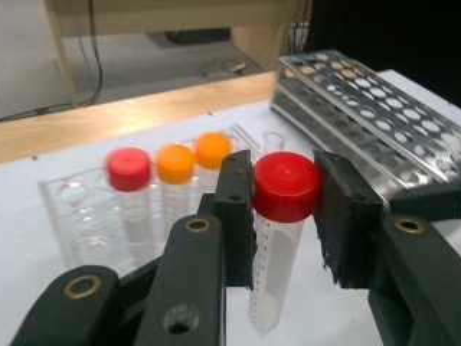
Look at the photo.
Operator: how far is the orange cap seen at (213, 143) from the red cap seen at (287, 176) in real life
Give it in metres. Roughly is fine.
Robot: The distance is about 0.08 m.
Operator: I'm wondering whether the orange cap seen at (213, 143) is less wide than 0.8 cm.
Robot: no
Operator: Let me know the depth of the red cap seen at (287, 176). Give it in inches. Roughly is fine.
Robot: 4 in or so.
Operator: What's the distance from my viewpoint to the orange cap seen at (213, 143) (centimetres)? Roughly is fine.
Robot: I'd estimate 17 cm.
